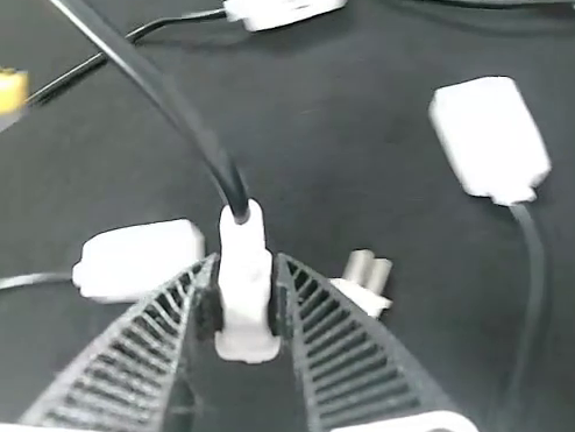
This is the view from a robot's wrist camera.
Tell me the width of the white block in the real world. approximately 4.0 centimetres
Longest visible extent of the white block? approximately 6.1 centimetres
What's the depth of the white block in this frame? approximately 22.8 centimetres
For this photo, is the white plug seen at column 246, row 285 or the loose two-prong plug seen at column 368, row 281 closer to the camera? the white plug
